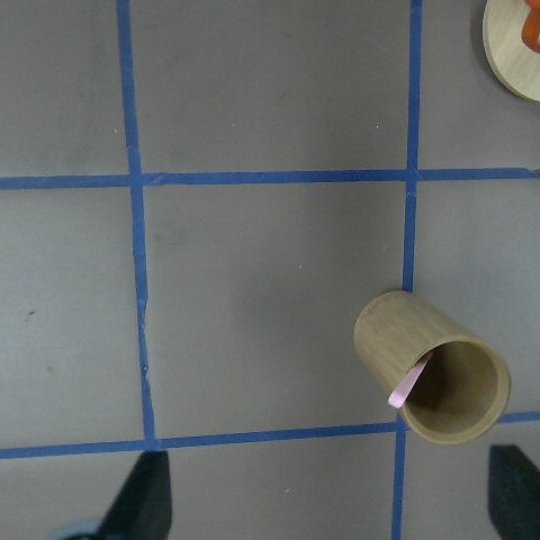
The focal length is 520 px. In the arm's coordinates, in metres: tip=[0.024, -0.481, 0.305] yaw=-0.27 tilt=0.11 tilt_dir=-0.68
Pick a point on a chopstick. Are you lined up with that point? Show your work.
Chopstick: at (410, 381)
Where the gripper would land: (265, 288)
Offset right in the picture: about 0.093 m
Offset up in the picture: about -0.049 m
Picture right, in the arm's axes = (cos(yaw), sin(yaw)) = (cos(-0.27), sin(-0.27)) = (0.964, -0.267)
Picture up, in the arm's axes = (-sin(yaw), cos(yaw)) = (0.267, 0.964)
Move = offset right * picture right + offset up * picture up = 0.093 * (0.964, -0.267) + (-0.049) * (0.267, 0.964) = (0.077, -0.072) m
Goal = tip + move = (0.024, -0.481) + (0.077, -0.072) = (0.101, -0.553) m
Length of the move = sqrt(0.077^2 + (-0.072)^2) = 0.105 m
Lined up (within 0.02 m)? 0.105 >= 0.02, so no
